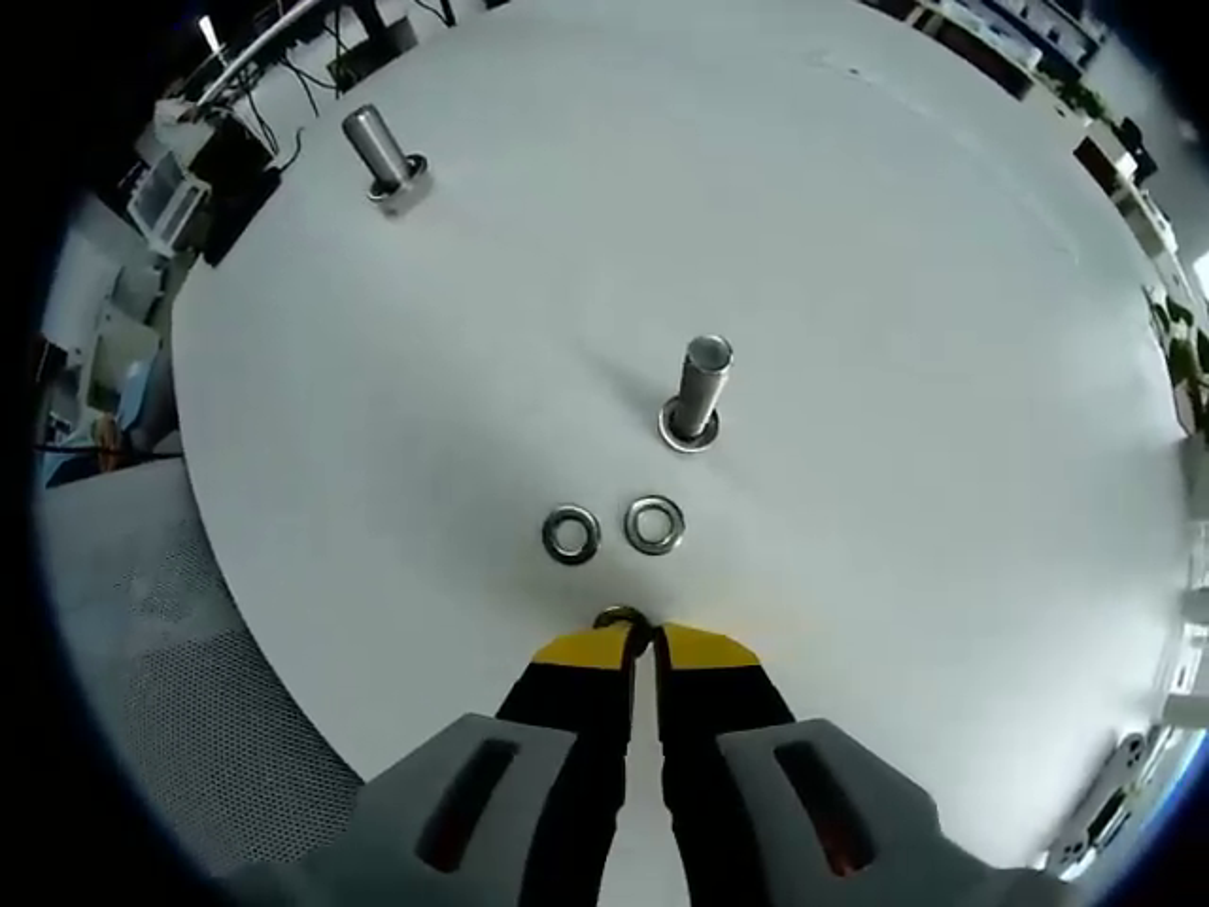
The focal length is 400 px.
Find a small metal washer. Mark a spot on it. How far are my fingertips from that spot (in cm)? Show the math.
Where the fingertips would meet: pixel (671, 612), depth ≈ 12.8 cm
Small metal washer: pixel (652, 501), depth ≈ 12.6 cm
Forward = object depth - fingertip depth = 12.6 - 12.8 = -0.2 cm
Right of the fingertips ≈ -0.7 cm
Down from the fingertips ≈ -3.9 cm
Total distance = sqrt(forward^2 + right^2 + down^2) = sqrt((-0.2)^2 + (-0.7)^2 + (-3.9)^2) = 4.0 cm
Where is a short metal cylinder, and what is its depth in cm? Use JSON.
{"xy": [707, 359], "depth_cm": 7.4}
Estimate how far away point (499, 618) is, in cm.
12.0
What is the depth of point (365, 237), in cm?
15.4
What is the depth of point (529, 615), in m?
0.120
